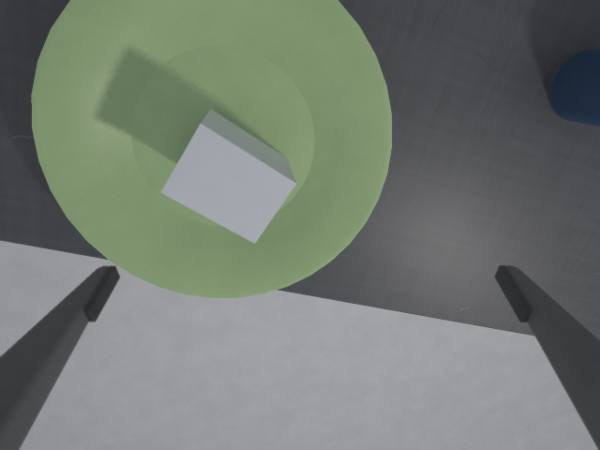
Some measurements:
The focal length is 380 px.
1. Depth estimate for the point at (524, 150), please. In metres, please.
0.234 m.
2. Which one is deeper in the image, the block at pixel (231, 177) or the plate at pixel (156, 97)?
The plate.
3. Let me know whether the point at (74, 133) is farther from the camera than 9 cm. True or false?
True.
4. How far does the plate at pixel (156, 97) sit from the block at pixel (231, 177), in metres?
0.066 m.
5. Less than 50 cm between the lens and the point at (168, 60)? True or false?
True.
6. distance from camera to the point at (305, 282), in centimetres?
25.4 cm.
